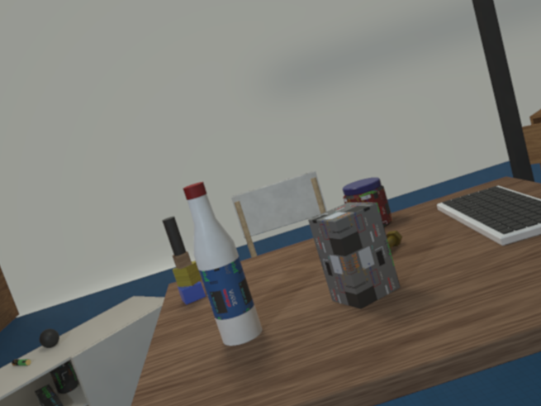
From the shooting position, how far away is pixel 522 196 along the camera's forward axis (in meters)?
1.01

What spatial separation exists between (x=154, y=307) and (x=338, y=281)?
3.539 ft

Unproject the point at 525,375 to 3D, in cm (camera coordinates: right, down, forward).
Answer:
(93.3, 63.1, 206.0)

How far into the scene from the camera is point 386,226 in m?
1.15

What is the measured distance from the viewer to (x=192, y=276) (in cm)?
103.7

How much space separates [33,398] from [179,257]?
3.198ft

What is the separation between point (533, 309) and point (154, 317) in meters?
1.29

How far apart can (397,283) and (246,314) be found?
222mm

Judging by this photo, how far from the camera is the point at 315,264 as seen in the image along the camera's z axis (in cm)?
104.2

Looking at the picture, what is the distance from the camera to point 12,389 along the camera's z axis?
4.656 ft

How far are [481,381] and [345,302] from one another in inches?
61.33

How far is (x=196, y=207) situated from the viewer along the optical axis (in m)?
0.77

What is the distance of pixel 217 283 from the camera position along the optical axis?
2.527 ft

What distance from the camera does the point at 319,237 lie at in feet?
2.65

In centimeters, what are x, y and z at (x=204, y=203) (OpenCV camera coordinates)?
(-9.1, 0.1, 76.9)

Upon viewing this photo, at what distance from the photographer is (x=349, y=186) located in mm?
1159

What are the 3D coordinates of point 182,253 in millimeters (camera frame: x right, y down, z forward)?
(-164, 94, 1032)
